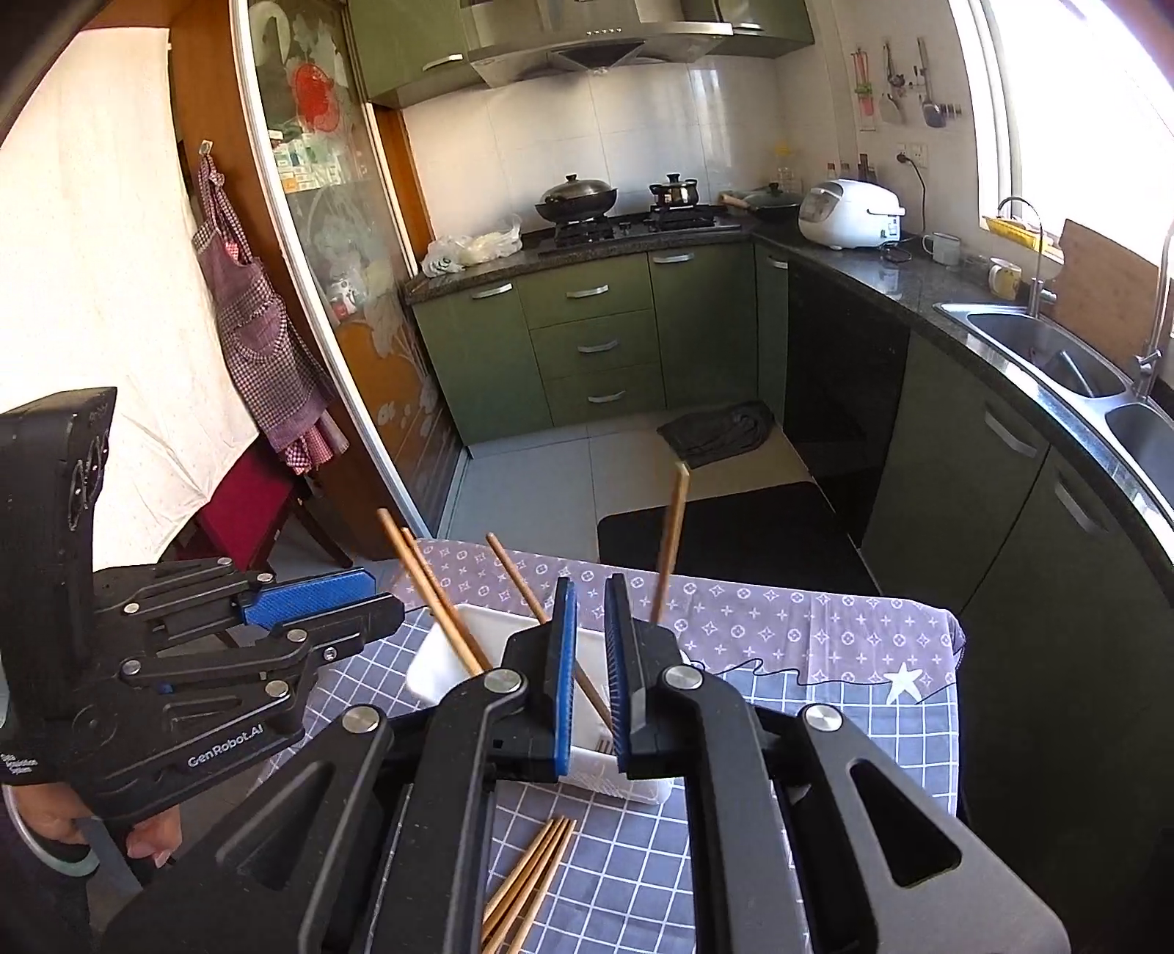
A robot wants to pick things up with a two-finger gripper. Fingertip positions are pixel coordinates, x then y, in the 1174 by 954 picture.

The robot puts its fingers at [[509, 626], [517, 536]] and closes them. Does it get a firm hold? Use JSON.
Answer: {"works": false, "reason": "blocked"}

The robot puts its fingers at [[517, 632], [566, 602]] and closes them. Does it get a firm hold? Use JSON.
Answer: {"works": false, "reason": "misses"}

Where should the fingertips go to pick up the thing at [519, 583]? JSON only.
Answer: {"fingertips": [[492, 591], [532, 567]]}

